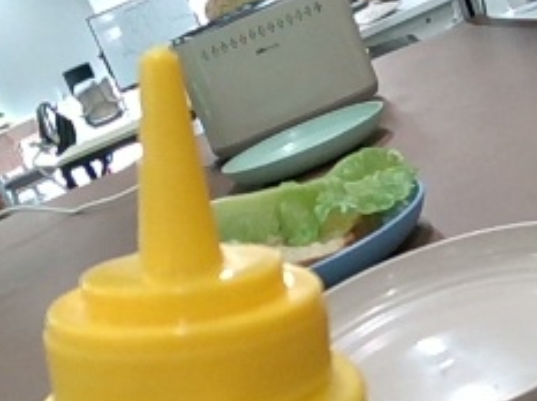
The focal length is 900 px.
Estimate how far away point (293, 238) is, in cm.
62.3
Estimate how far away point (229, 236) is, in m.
0.64
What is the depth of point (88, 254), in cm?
102.5
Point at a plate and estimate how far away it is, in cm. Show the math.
Pixel: (321, 139)
Edges: (232, 177), (378, 114)
Apparent size = sqrt((378 - 232)^2 + (177 - 114)^2) = 159 px
True size ≈ 17.3 cm
Depth = focal length * true size / apparent size = 900 * 17.3 / 159 = 97.9 cm
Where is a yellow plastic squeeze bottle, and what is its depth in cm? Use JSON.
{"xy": [192, 330], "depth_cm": 9.7}
